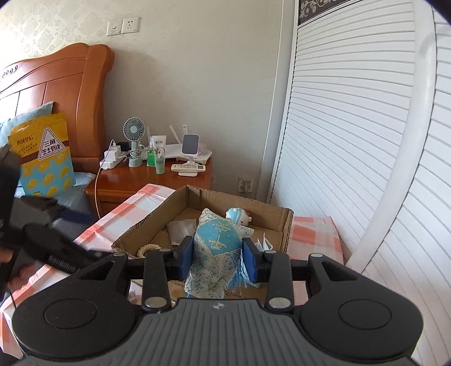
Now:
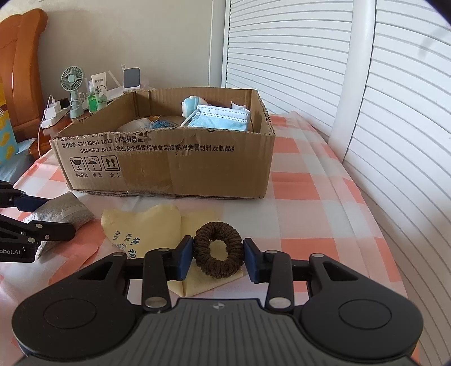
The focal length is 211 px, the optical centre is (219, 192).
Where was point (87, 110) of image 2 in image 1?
[145, 162]
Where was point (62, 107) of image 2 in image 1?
[122, 151]
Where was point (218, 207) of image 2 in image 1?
hidden
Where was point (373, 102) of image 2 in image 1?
[390, 246]
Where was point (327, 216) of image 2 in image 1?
hidden
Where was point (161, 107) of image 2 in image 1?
[209, 205]
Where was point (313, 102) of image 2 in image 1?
[347, 216]
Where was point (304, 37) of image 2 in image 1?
[353, 146]
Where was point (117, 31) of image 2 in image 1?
[182, 87]
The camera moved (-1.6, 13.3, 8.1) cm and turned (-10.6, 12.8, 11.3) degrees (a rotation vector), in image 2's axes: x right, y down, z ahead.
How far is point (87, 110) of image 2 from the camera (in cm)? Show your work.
Match in image 1: (145, 162)
Lens distortion: too large to triangulate
Depth by eye ≈ 69.3 cm
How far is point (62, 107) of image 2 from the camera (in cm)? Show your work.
Match in image 1: (122, 151)
Lens distortion: too large to triangulate
Depth by eye ≈ 65.5 cm
